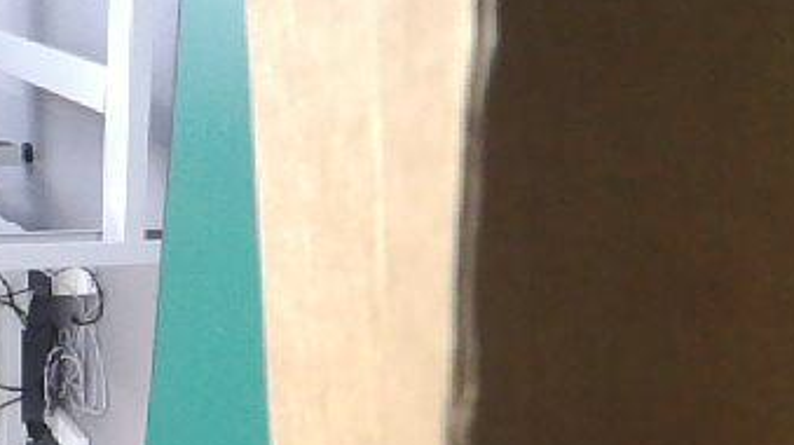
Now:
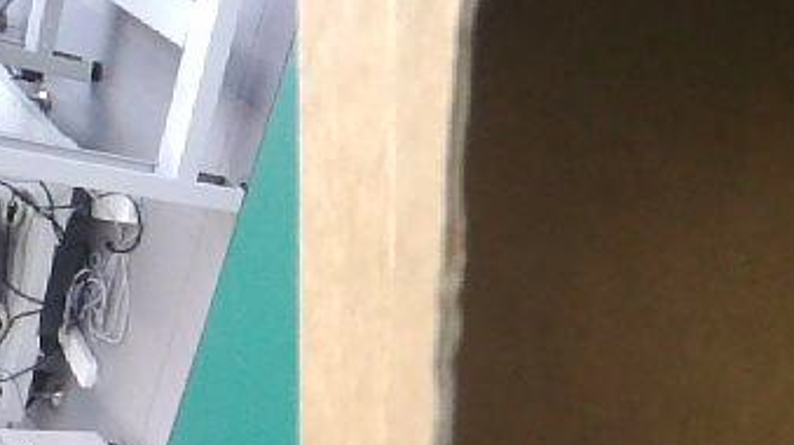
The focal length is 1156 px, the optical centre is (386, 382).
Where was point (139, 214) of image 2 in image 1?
[96, 283]
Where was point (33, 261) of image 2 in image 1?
[4, 350]
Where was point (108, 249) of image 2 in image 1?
[75, 323]
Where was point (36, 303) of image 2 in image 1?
[15, 391]
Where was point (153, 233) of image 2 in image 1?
[114, 298]
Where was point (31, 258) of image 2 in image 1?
[1, 348]
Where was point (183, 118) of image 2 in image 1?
[120, 181]
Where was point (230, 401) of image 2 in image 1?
out of view
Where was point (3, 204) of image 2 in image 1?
out of view
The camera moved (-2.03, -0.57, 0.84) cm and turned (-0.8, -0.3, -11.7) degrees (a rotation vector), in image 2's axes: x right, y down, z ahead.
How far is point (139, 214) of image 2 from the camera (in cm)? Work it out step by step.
In image 1: (96, 283)
Lens distortion: small
With the camera's turn undone = (96, 283) rotated by (0.8, 0.3, 11.7) degrees = (130, 211)
Parallax in x = 130 - 139 = -9 px, too small to triangulate
Estimated depth ≈ 301.0 cm
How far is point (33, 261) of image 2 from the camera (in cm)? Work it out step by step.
In image 1: (4, 350)
Lens distortion: small
With the camera's turn undone = (4, 350) rotated by (0.8, 0.3, 11.7) degrees = (26, 258)
Parallax in x = 26 - 33 = -7 px, too small to triangulate
Estimated depth ≈ 320.1 cm
